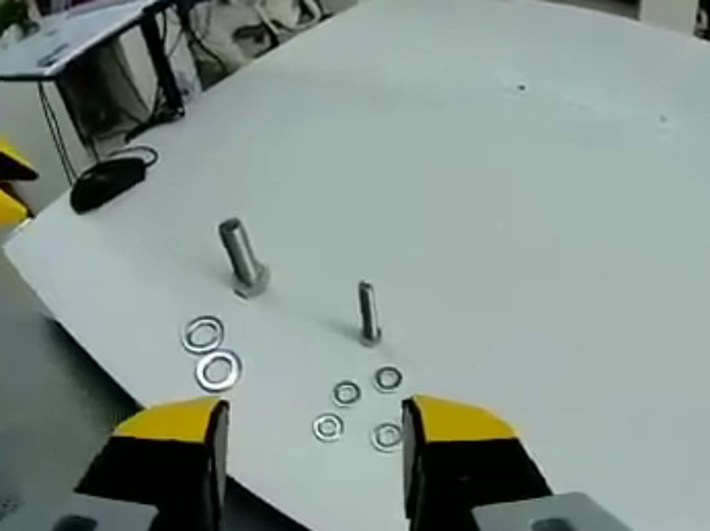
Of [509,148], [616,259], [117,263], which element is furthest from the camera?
[509,148]

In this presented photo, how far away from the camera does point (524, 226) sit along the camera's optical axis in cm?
37.8

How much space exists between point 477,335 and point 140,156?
494 mm

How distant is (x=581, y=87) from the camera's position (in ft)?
1.830

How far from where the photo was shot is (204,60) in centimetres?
234.1

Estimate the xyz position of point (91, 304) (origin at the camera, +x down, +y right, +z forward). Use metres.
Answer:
(0.044, -0.248, 0.359)

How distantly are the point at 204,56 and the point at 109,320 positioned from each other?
2491 mm

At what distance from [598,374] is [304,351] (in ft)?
0.711

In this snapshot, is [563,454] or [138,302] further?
[138,302]

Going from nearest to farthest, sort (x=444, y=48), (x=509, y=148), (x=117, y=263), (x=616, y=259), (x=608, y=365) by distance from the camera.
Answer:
(x=608, y=365)
(x=616, y=259)
(x=117, y=263)
(x=509, y=148)
(x=444, y=48)

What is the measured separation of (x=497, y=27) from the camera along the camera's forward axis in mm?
760

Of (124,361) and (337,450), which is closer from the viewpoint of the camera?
(337,450)

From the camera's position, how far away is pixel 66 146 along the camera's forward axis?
1714 mm

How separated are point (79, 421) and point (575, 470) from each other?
36.5cm

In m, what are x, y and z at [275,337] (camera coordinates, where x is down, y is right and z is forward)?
(0.056, -0.059, 0.325)

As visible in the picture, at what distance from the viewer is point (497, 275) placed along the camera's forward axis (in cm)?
34.4

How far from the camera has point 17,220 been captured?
0.666 ft

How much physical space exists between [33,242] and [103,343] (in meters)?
0.231

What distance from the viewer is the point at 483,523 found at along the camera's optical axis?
0.213ft

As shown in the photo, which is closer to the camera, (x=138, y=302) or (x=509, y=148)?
(x=138, y=302)

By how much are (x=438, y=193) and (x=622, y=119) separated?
32.0cm

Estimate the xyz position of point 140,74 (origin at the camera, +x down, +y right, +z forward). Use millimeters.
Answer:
(-1027, -1153, 1981)

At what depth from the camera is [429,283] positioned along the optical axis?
34.6cm
